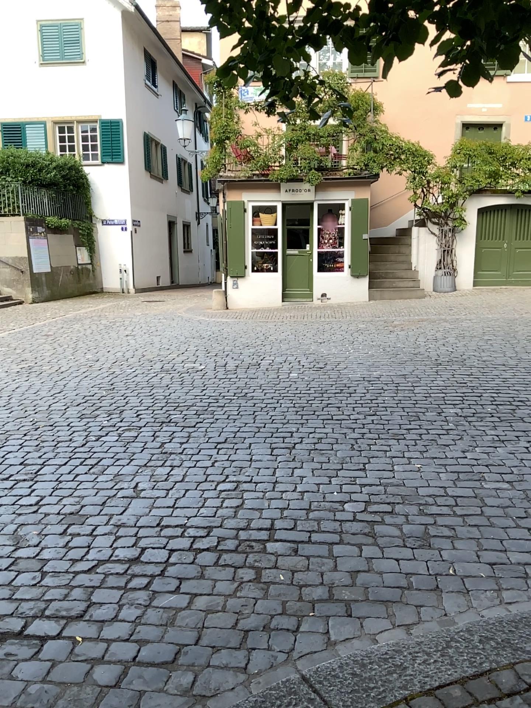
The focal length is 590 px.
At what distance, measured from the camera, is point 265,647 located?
2.31 metres

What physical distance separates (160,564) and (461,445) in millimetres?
2523

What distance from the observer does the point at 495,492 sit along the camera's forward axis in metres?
3.65

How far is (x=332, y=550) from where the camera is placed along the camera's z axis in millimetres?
3061

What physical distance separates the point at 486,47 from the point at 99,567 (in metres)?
3.08

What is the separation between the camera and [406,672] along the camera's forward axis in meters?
2.03

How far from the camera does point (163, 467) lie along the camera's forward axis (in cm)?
420

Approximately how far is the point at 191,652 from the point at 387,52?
9.02 feet

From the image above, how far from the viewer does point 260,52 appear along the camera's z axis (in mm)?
2895

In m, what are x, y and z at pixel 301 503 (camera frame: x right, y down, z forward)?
(0.21, 0.93, 3.59)

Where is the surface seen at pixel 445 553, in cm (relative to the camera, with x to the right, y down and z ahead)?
(91, 103, 300)

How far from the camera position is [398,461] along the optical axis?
13.7 ft

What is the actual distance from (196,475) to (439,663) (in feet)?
7.42

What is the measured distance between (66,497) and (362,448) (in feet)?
7.00

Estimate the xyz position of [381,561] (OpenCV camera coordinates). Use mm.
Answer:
(576, 1049, 2941)

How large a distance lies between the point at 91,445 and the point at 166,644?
2.59 m

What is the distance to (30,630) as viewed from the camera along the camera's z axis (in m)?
2.45

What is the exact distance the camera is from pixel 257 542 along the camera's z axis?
3.15 m
